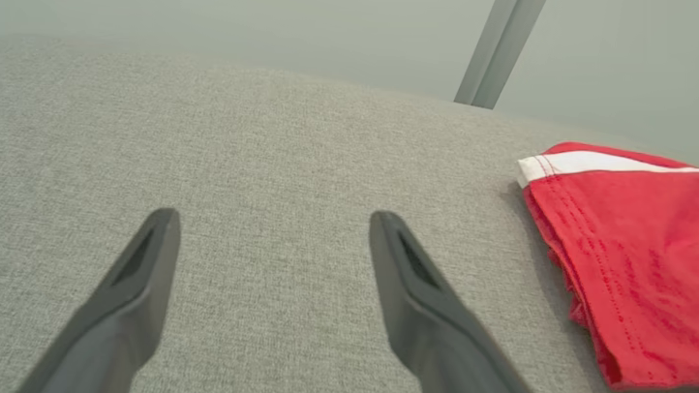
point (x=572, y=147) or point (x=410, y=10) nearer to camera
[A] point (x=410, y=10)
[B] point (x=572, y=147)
B
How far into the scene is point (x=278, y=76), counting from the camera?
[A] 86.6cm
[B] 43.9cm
B
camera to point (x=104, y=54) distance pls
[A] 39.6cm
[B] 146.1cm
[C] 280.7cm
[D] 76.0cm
A
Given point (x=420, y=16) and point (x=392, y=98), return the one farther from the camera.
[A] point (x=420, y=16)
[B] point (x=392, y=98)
A
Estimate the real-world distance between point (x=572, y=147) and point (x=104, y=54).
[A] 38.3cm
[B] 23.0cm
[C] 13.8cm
A
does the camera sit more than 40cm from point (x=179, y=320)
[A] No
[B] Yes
A
